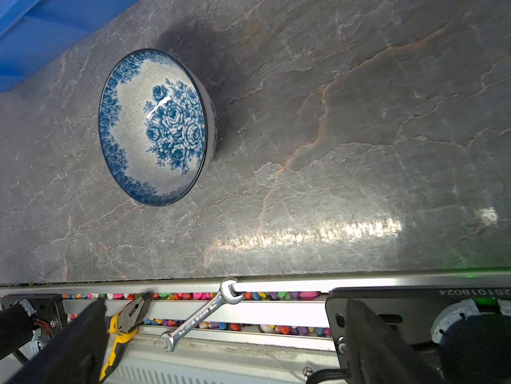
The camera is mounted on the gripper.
Compared with panning left, does panning the camera right carry less or more chance of the blue flowered bowl at pixel column 157, row 117 blocking the middle of the view?
Less
If the camera swivels sideways, in which direction, right or left, is the blue flowered bowl at pixel column 157, row 117 lost before it is ever centred?
Right
